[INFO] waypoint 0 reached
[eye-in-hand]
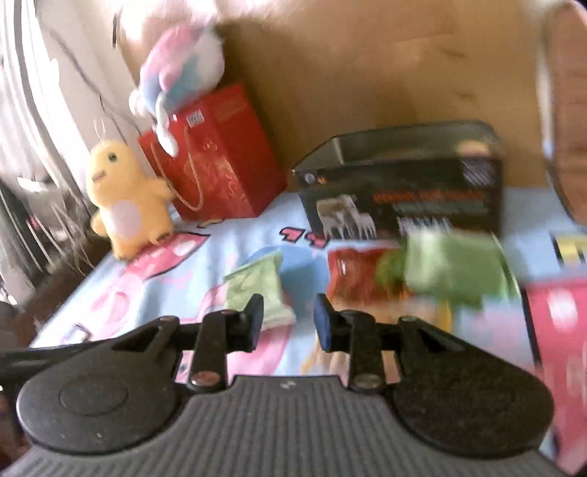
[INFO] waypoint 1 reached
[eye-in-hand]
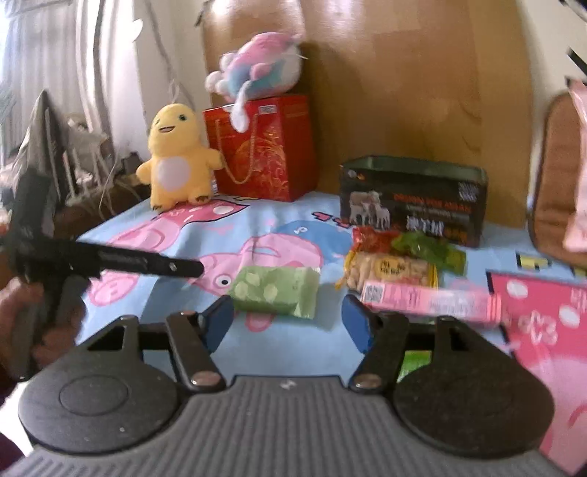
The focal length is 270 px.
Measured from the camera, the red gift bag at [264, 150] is 473mm away.
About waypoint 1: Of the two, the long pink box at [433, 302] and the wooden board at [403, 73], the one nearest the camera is the long pink box.
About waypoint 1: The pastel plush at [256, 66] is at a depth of 380mm.
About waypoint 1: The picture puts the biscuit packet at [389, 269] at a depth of 223mm.
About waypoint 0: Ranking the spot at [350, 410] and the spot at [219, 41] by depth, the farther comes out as the spot at [219, 41].
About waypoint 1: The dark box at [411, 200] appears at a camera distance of 302mm.
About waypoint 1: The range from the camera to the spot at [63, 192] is 610mm.
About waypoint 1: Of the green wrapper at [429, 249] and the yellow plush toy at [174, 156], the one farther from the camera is the yellow plush toy.
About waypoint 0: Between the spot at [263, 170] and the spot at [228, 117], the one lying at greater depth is the spot at [263, 170].
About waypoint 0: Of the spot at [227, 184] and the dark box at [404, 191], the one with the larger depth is the spot at [227, 184].
